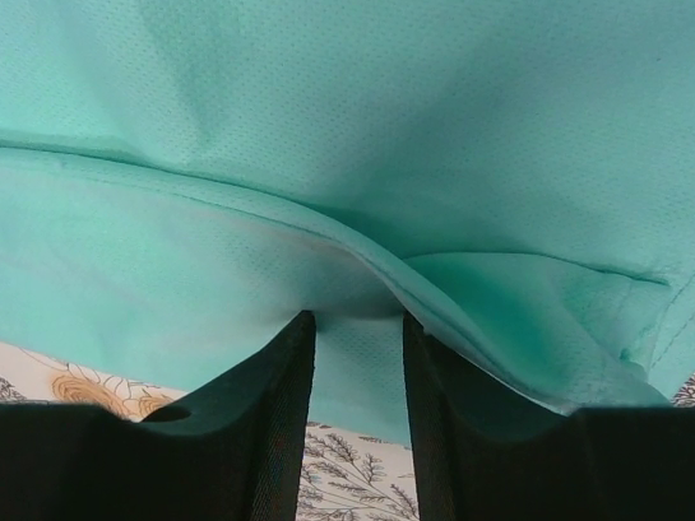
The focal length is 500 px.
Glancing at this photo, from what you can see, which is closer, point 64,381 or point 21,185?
point 21,185

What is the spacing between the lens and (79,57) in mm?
121

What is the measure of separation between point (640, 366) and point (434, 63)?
0.099 meters

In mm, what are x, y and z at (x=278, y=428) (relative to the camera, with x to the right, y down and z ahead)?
(-12, 29, 86)

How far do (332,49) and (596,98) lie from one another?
56 millimetres

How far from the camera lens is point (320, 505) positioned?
0.248m

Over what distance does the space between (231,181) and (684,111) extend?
0.342 ft

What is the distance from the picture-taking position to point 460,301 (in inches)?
5.13

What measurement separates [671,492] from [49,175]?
161 millimetres

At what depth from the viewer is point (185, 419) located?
71 mm

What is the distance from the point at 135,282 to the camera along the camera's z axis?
163mm

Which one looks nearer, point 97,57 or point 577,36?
point 577,36

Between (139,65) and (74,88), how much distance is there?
0.026 meters

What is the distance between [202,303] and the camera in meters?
0.161

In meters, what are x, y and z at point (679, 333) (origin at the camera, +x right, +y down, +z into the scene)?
(0.088, 0.019, 0.129)

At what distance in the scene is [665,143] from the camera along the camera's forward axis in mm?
101

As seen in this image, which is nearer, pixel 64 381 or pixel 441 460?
pixel 441 460

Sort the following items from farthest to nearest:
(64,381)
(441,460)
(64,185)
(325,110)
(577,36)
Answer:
1. (64,381)
2. (64,185)
3. (325,110)
4. (577,36)
5. (441,460)

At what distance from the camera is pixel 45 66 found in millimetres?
127

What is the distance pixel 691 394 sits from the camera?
0.465 feet

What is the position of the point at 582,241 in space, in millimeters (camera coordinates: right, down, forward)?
(57, -5, 119)

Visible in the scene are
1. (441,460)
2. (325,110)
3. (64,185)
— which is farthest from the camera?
(64,185)

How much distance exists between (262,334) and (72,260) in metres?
0.067
